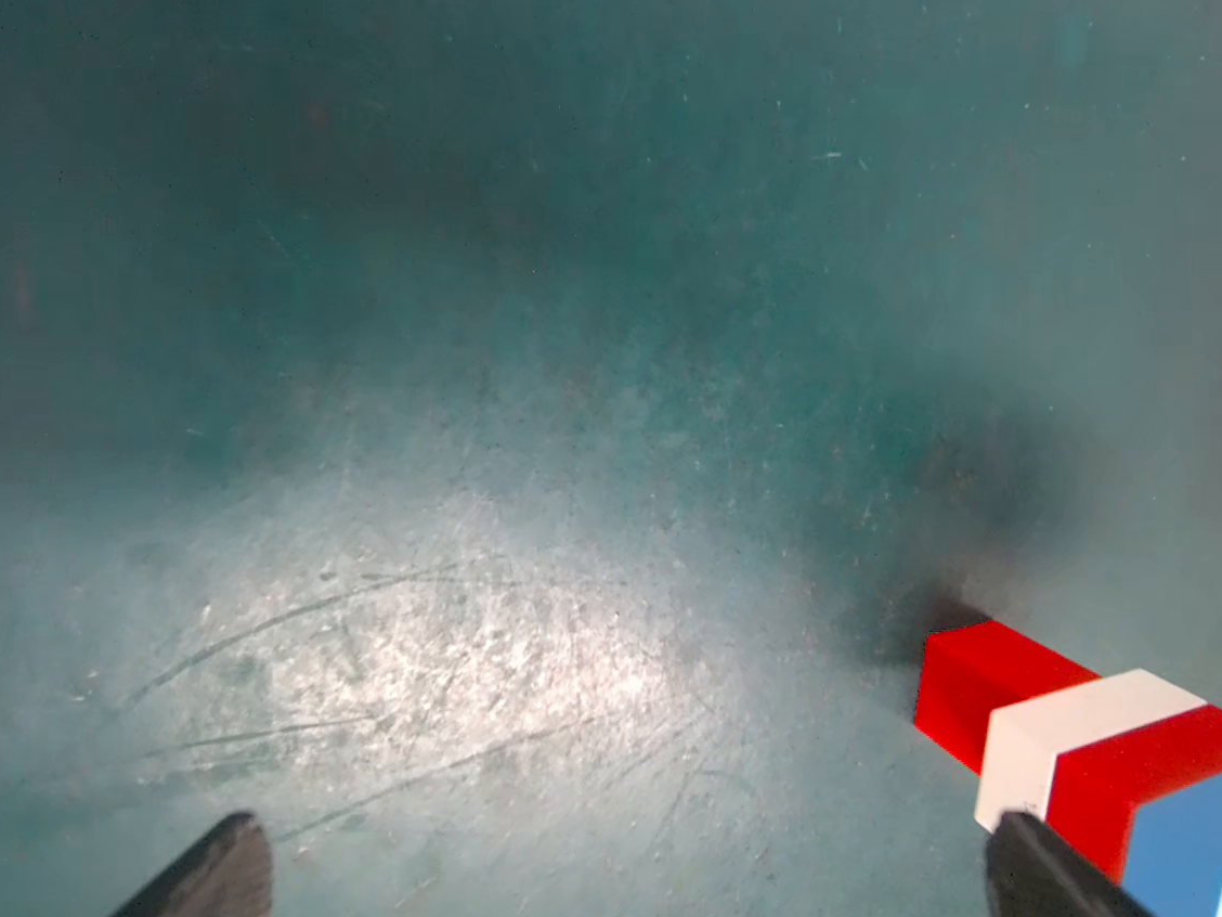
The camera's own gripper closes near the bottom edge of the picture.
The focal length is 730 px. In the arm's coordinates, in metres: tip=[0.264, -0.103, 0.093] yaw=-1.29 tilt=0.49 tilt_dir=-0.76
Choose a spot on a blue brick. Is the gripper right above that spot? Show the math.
Blue brick: pixel (1211, 835)
Where the gripper would land: (481, 617)
Error right in the picture ≈ 0.137 m
Error up in the picture ≈ -0.038 m
Picture right, in the arm's axes = (cos(yaw), sin(yaw)) = (cos(-1.29), sin(-1.29)) = (0.277, -0.961)
Picture up, in the arm's axes = (-sin(yaw), cos(yaw)) = (0.961, 0.277)
Move = error right · picture right + error up · picture up = 0.137 · (0.277, -0.961) + (-0.038) · (0.961, 0.277) = (0.001, -0.142) m
Target = tip + move = (0.264, -0.103) + (0.001, -0.142) = (0.265, -0.245) m
Distance to move = √(0.001² + (-0.142)²) = 0.142 m
Lined up (within 0.02 m)? 0.142 ≥ 0.02, so no
